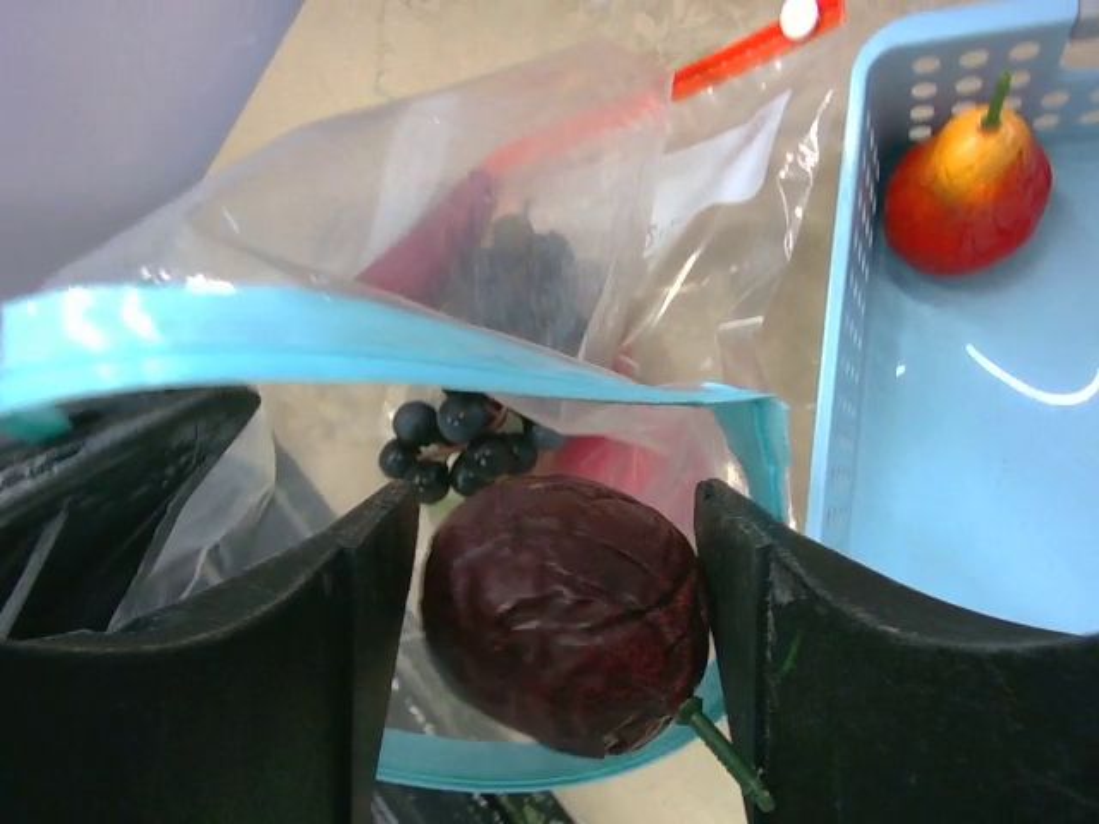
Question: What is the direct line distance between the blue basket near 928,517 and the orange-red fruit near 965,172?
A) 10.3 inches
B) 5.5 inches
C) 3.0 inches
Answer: B

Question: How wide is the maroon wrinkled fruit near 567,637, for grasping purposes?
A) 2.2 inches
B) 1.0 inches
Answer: A

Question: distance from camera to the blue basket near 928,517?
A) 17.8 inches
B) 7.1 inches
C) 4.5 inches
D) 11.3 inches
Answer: D

